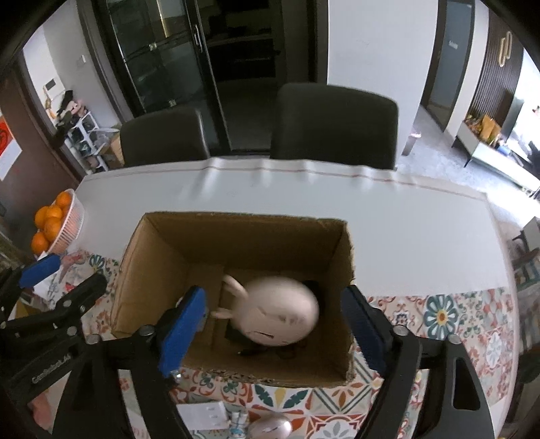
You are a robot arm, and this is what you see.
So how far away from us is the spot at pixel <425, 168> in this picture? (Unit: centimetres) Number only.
145.8
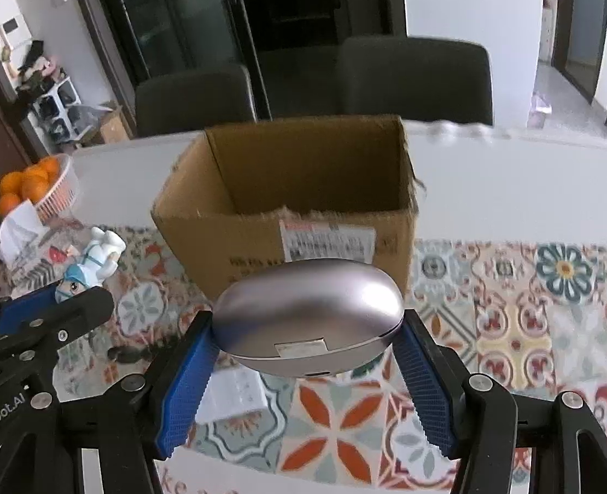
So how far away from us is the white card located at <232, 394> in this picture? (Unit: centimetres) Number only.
30.9
